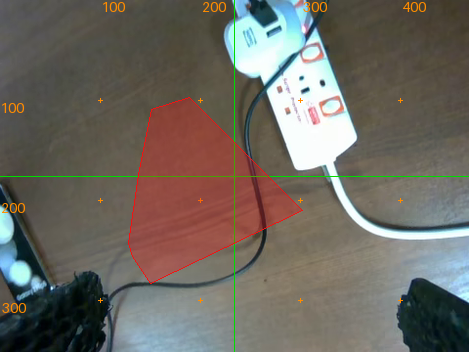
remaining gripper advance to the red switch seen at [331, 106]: 9 in
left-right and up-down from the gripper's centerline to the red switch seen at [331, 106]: right: 3 in and up: 0 in
